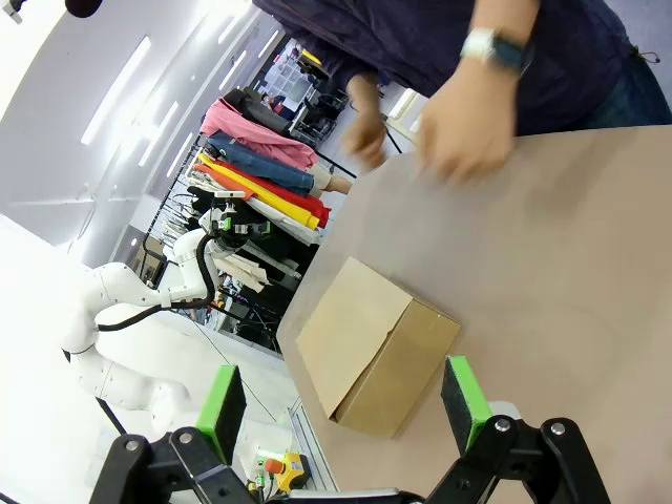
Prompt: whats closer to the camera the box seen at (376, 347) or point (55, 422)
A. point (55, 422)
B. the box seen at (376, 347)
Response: B

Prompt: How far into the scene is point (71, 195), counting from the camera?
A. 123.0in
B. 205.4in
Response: A

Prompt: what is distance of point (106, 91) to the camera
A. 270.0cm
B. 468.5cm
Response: A

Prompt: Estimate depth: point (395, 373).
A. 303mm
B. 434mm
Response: B

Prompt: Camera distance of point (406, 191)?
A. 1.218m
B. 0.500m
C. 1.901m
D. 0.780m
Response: D

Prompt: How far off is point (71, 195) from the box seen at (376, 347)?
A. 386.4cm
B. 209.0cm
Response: A

